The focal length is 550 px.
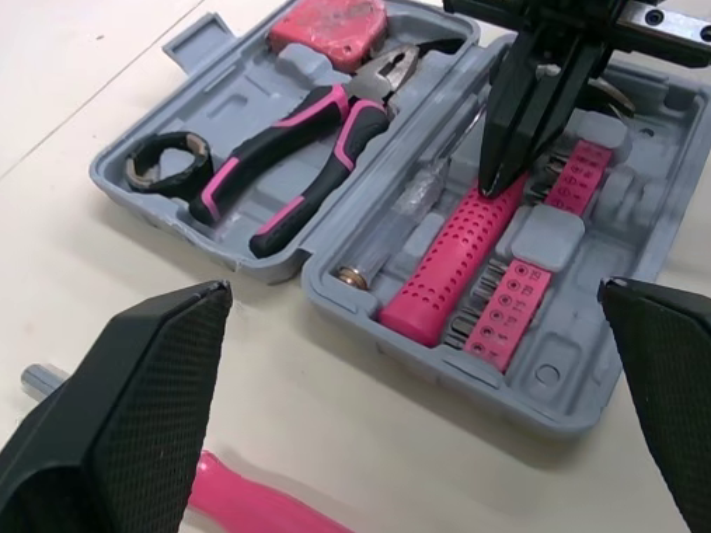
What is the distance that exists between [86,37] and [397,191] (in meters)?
0.278

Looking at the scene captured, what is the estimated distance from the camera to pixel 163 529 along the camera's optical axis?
0.245ft

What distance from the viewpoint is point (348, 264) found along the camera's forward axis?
227mm

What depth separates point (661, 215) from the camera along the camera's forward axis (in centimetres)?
21.5

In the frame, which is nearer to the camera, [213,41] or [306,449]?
[306,449]

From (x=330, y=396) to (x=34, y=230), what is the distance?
0.179 metres

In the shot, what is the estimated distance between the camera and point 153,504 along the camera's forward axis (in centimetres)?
7.1

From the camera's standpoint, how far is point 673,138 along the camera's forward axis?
262 mm

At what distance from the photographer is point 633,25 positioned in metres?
0.196

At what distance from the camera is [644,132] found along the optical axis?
0.887ft

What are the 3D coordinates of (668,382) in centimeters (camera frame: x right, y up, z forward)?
(4.6, -1.7, 7.9)

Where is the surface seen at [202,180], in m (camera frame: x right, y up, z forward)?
(-0.074, 0.042, 0.266)

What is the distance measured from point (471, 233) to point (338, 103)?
0.354 ft

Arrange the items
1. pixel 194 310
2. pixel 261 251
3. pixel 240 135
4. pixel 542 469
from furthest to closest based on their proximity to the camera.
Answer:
pixel 240 135 → pixel 261 251 → pixel 542 469 → pixel 194 310

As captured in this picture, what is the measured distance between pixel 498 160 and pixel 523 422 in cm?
10.5

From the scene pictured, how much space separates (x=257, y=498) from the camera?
18.3cm

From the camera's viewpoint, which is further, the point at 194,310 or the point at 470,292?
the point at 470,292
